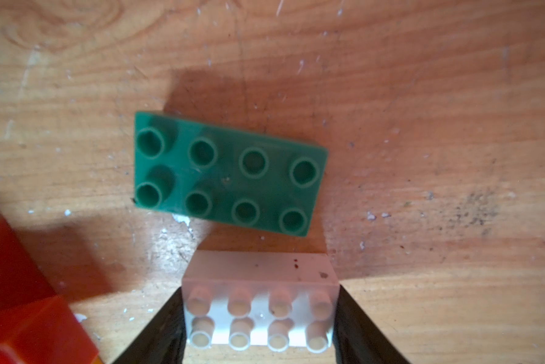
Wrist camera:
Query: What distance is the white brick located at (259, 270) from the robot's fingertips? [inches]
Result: 0.6
